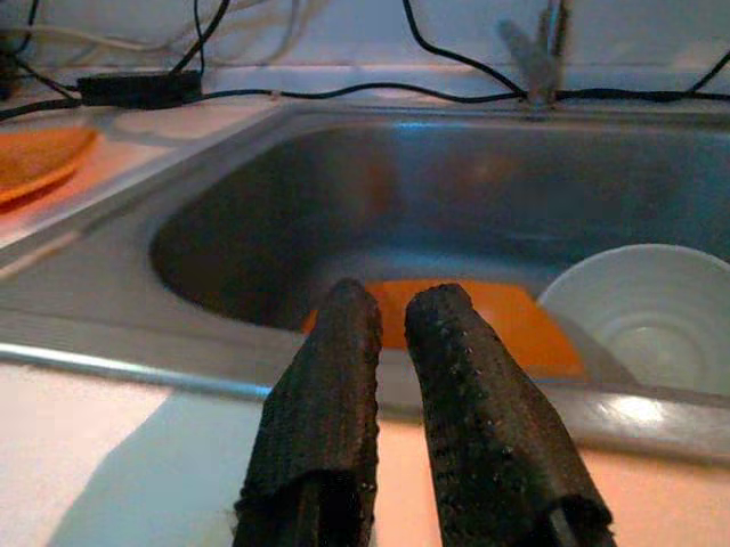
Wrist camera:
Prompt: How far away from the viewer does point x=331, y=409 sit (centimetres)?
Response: 6.3 cm

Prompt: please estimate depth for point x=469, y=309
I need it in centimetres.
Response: 8.9 cm

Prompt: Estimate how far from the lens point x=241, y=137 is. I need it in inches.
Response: 15.8 in

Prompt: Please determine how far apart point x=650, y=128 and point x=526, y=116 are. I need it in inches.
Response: 4.3 in

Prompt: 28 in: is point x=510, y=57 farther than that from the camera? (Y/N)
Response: N

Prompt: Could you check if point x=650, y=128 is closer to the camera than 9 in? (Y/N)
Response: N

